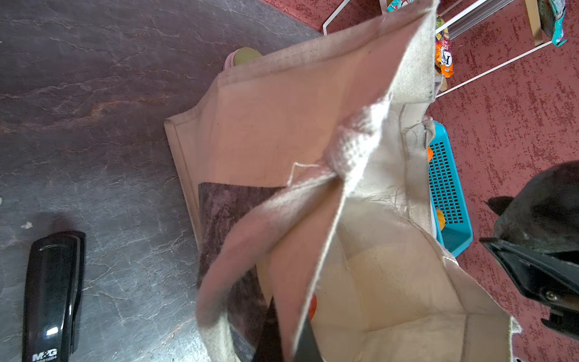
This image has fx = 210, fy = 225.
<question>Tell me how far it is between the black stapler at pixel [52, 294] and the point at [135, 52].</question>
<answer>Roughly 27.2 centimetres</answer>
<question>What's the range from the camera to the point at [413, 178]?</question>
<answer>Roughly 24.9 centimetres</answer>
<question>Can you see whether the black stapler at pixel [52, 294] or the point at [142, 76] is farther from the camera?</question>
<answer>The point at [142, 76]</answer>
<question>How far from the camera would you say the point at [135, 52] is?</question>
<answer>Roughly 27.5 centimetres</answer>
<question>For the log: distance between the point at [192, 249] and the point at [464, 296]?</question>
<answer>Roughly 30.3 centimetres</answer>
